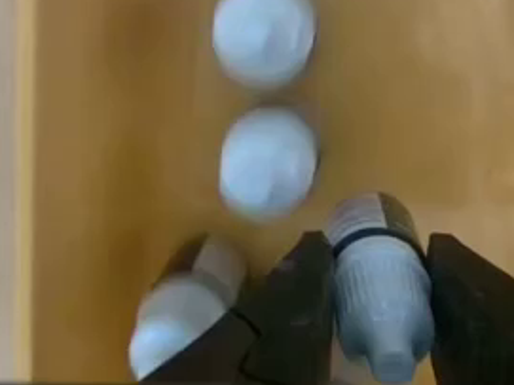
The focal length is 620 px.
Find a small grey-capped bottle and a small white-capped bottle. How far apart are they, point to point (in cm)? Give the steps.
Small grey-capped bottle: pixel (382, 279), depth ≈ 9.1 cm
Small white-capped bottle: pixel (264, 27), depth ≈ 9.9 cm
Gap across the image ≈ 4.3 cm
Depth gap = 9.9 - 9.1 = 0.8 cm
Distance = √(gap across the image² + depth gap²) = √(4.3² + 0.8²) = 4.4 cm
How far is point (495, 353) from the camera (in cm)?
7.6
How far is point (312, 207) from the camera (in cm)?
14.8
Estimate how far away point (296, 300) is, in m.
0.081
